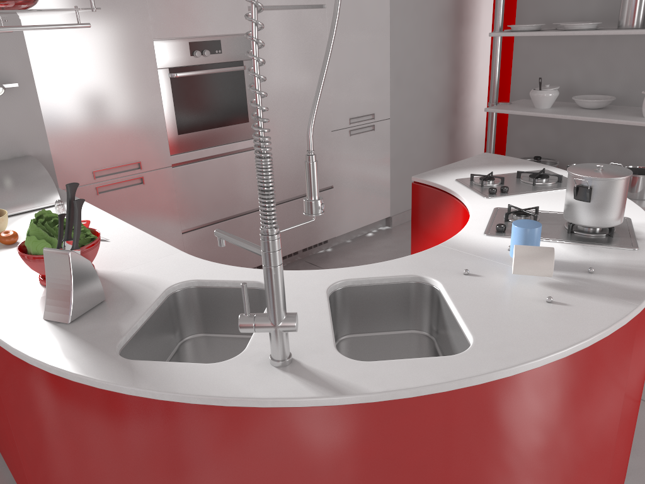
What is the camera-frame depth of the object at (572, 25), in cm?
379.1
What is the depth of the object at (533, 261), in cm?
151.2
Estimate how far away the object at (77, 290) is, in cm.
145.7
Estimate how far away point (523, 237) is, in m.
1.587
